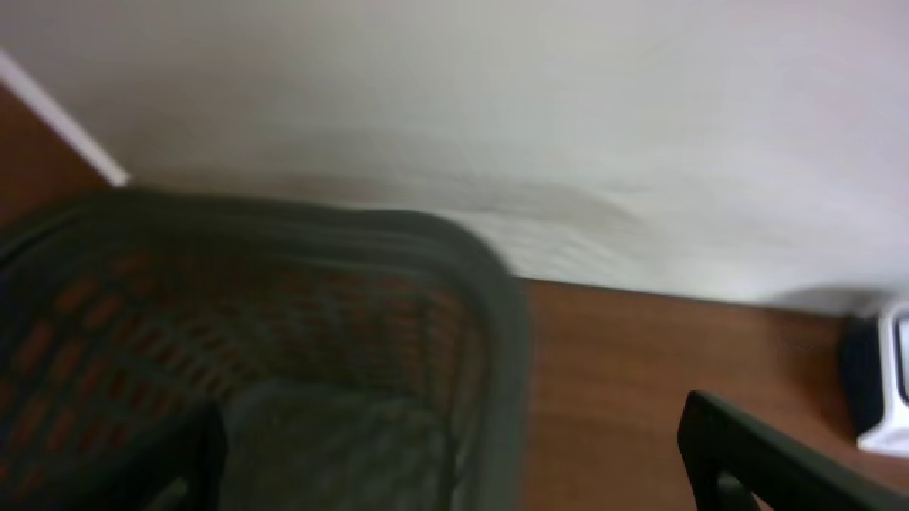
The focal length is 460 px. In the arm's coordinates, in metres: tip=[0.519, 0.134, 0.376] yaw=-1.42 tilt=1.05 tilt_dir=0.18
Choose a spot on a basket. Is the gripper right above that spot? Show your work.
Basket: at (323, 318)
Spot straight below the gripper: below the image
Offset right in the image: about -0.108 m
Offset up in the image: about 0.126 m
Image right, in the arm's axes = (cos(yaw), sin(yaw)) = (cos(-1.42), sin(-1.42)) = (0.150, -0.989)
Image up, in the arm's axes = (-sin(yaw), cos(yaw)) = (0.989, 0.150)
Move = offset right * image right + offset up * image up = -0.108 * (0.150, -0.989) + 0.126 * (0.989, 0.150) = (0.108, 0.126) m
New position = tip + move = (0.519, 0.134) + (0.108, 0.126) = (0.627, 0.260) m
Distance to move = sqrt(0.108^2 + 0.126^2) = 0.166 m
Lined up (within 0.02 m)? 0.166 >= 0.02, so no
